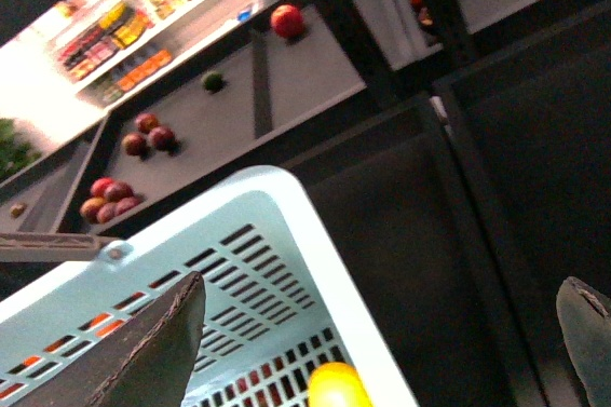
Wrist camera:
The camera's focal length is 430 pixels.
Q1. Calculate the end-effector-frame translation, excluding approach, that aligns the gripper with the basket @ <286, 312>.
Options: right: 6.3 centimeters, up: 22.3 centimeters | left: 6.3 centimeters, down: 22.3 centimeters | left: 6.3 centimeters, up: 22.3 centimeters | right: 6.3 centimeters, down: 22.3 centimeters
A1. left: 6.3 centimeters, down: 22.3 centimeters

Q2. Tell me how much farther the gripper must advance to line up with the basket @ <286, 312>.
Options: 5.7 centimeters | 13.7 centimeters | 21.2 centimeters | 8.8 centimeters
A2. 21.2 centimeters

